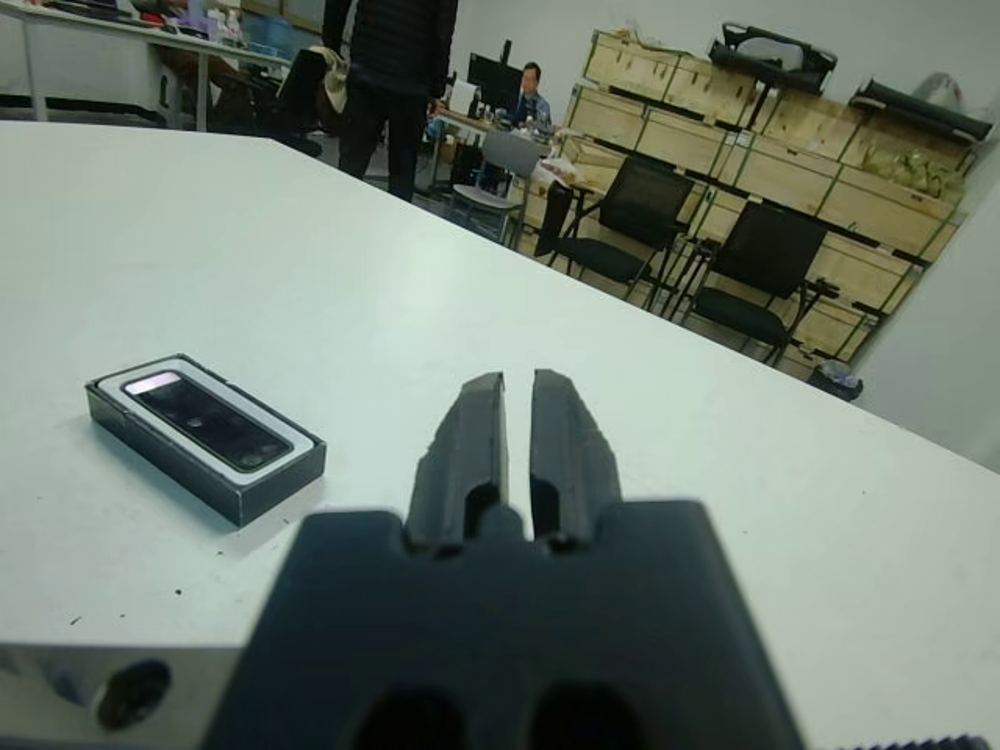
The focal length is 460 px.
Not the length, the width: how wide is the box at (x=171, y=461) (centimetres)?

5.5

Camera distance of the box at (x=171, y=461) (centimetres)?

21.0

